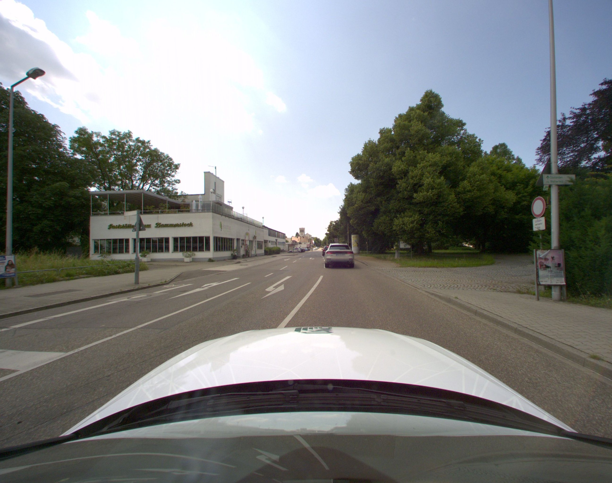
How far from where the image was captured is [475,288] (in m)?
7.58

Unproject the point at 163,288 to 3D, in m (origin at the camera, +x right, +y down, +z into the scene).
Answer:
(-6.16, 1.98, 9.57)

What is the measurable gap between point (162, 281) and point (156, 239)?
15.1m

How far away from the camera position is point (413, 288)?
25.6 feet

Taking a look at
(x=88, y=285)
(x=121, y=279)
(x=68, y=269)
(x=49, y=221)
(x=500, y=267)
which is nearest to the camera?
(x=88, y=285)

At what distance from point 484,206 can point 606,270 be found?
17363mm

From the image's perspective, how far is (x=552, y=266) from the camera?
18.7ft

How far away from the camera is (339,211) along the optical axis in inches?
1969

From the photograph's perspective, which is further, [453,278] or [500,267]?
[500,267]

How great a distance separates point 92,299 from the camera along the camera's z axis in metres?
7.64

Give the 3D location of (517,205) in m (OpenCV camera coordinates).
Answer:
(21.61, -3.55, 23.88)

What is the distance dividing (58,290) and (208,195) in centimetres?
4337

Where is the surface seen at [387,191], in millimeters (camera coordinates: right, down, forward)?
(7676, -4779, 22722)

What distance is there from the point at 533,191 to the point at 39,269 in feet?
129

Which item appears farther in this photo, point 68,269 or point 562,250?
point 68,269

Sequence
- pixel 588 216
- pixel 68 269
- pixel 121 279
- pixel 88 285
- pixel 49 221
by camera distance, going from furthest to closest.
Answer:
pixel 49 221, pixel 68 269, pixel 121 279, pixel 88 285, pixel 588 216

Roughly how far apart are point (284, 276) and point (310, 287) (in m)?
3.36

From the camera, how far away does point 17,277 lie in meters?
9.59

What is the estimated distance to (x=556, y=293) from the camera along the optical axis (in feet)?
18.7

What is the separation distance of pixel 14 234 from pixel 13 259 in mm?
1037

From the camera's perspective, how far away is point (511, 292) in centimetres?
674

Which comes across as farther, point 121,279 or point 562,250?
point 121,279

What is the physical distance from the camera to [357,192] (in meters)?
24.3
